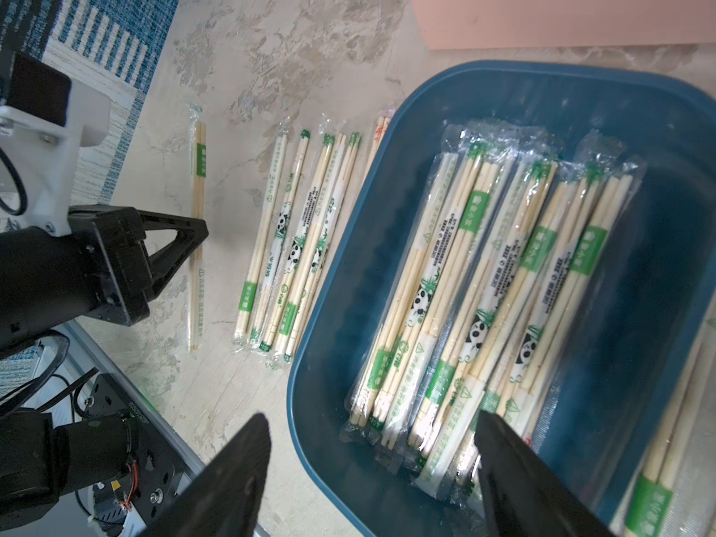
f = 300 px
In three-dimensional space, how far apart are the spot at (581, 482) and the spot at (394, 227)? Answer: 16.8 centimeters
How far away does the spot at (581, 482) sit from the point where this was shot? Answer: 13.5 centimeters
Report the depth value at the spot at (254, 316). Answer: 30.9 centimeters
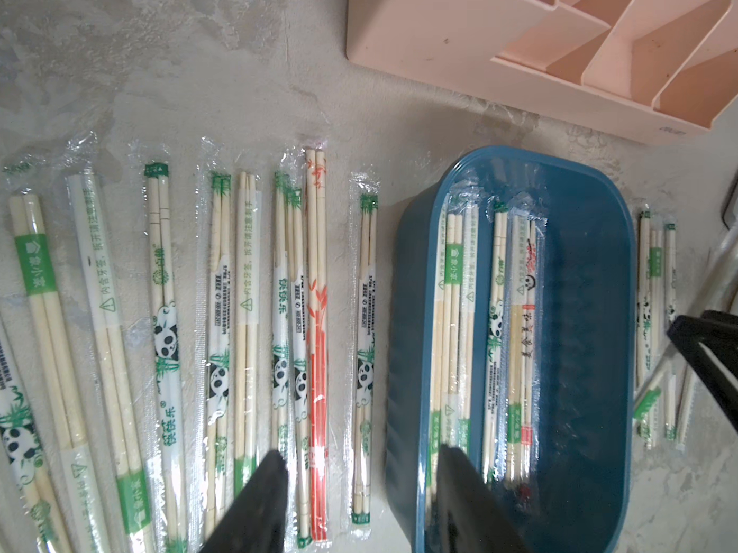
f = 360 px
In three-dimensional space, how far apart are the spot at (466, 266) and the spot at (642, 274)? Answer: 20.0 centimeters
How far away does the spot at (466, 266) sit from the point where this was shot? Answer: 25.3 centimeters
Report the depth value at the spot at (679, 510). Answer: 36.6 centimeters
